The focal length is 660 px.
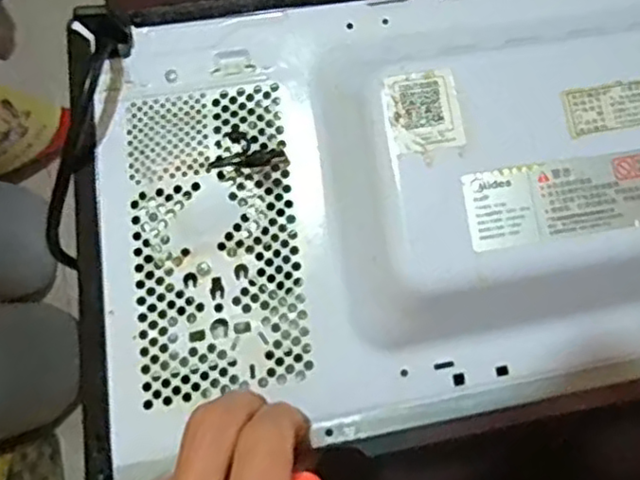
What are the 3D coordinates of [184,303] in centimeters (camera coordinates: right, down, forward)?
(-6.4, 2.8, 35.5)

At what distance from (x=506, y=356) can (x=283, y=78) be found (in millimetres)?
187

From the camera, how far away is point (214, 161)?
1.163 feet

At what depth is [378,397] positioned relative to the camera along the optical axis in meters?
0.339

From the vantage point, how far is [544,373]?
1.098 feet

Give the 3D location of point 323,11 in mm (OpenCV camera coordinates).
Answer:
(2, -129, 359)

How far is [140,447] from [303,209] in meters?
0.131

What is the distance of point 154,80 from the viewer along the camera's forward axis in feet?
1.189

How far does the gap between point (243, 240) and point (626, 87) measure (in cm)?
21.2

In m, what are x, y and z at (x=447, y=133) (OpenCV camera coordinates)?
(0.063, -0.052, 0.312)

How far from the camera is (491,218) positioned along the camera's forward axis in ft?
1.010

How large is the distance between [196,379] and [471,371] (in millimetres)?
134

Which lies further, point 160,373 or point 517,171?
point 160,373

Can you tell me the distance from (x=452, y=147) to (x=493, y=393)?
125 millimetres

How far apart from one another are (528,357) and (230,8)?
0.805 ft

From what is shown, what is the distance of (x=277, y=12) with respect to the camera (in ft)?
1.182

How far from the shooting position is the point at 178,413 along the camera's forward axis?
1.135 ft

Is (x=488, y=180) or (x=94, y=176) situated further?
(x=94, y=176)

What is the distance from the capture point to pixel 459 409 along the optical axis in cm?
33.9

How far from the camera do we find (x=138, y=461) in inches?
13.51
